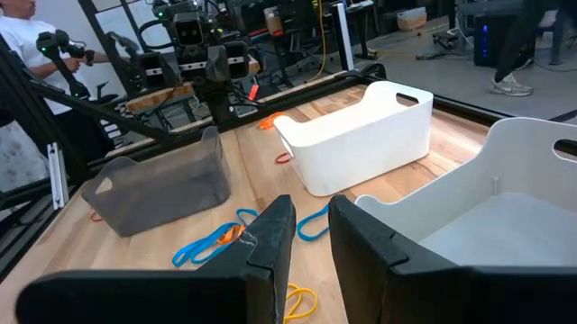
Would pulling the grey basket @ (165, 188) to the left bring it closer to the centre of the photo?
no

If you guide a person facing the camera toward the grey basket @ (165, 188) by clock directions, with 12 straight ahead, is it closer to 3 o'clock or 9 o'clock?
3 o'clock

